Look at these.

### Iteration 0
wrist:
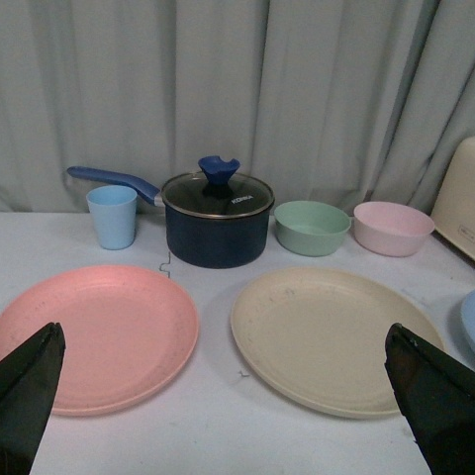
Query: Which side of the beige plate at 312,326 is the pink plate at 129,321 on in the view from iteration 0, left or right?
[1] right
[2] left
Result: [2] left

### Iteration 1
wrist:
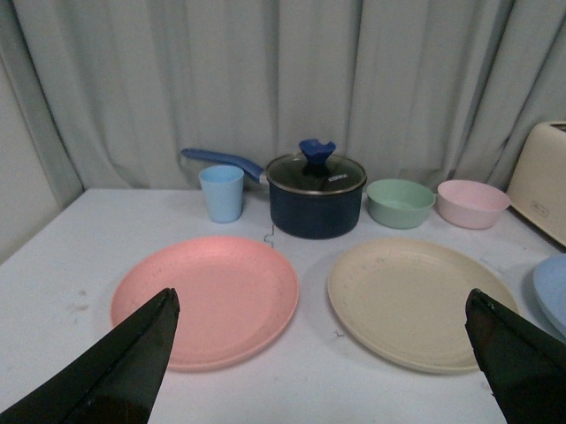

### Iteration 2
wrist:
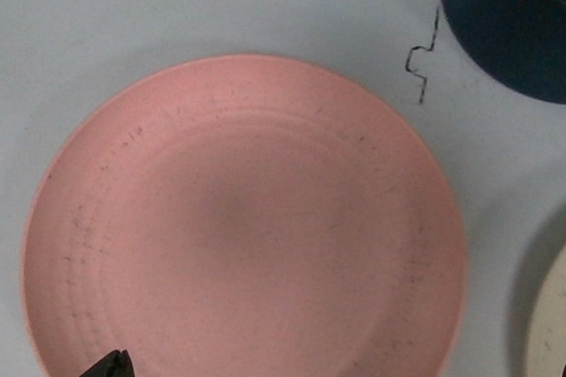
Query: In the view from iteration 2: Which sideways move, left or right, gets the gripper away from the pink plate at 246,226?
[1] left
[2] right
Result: [2] right
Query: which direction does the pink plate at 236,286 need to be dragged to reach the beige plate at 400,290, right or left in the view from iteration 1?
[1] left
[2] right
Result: [2] right
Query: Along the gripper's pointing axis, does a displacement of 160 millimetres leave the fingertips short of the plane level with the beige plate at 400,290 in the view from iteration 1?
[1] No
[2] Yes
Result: [2] Yes
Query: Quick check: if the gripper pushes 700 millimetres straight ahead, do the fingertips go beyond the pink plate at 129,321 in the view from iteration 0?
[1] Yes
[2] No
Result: [1] Yes
